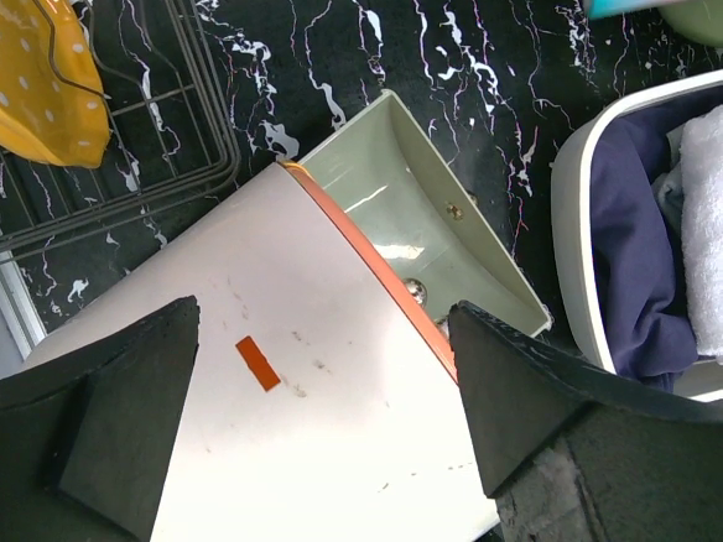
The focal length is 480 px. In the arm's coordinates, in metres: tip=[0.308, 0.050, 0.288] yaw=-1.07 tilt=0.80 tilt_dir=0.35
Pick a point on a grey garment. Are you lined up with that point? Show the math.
Grey garment: pixel (666, 188)
Where the gripper would land if lowered vertically: (307, 292)
Error right in the picture ≈ 0.341 m
Error up in the picture ≈ 0.058 m
Picture right, in the arm's axes = (cos(yaw), sin(yaw)) = (cos(-1.07), sin(-1.07)) = (0.480, -0.877)
Picture up, in the arm's axes = (-sin(yaw), cos(yaw)) = (0.877, 0.480)
Move = error right × picture right + error up × picture up = 0.341 × (0.480, -0.877) + 0.058 × (0.877, 0.480) = (0.215, -0.271) m
Target = tip + move = (0.308, 0.050) + (0.215, -0.271) = (0.523, -0.221) m
Length of the move = √(0.215² + (-0.271)²) = 0.346 m
Lined up (within 0.02 m)? 0.346 ≥ 0.02, so no
